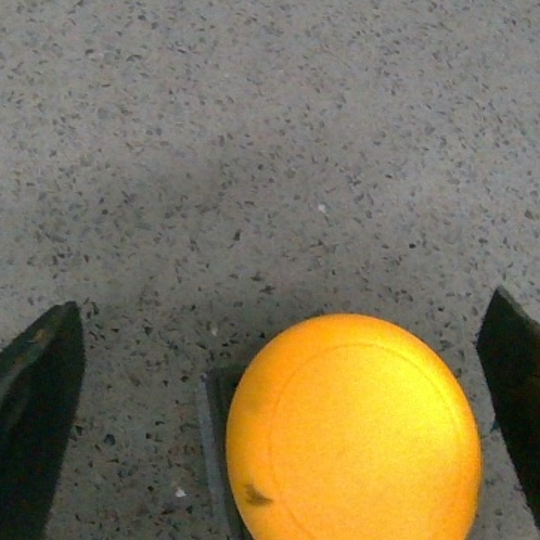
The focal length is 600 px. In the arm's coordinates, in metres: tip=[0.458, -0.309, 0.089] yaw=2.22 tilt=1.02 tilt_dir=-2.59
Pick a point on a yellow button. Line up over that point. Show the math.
Yellow button: pixel (354, 444)
Going straight down, the gripper lands at: (216, 373)
Gap right in the image ≈ 0.011 m
Gap up in the image ≈ -0.021 m
Image right, in the arm's axes = (cos(yaw), sin(yaw)) = (cos(2.22), sin(2.22)) = (-0.605, 0.797)
Image up, in the arm's axes = (-sin(yaw), cos(yaw)) = (-0.797, -0.605)
Move = gap right × image right + gap up × image up = 0.011 × (-0.605, 0.797) + (-0.021) × (-0.797, -0.605) = (0.010, 0.021) m
Target = tip + move = (0.458, -0.309) + (0.010, 0.021) = (0.468, -0.288) m
Length of the move = √(0.010² + 0.021²) = 0.023 m
Lined up before moving (within 0.02 m)? 0.023 ≥ 0.02, so no
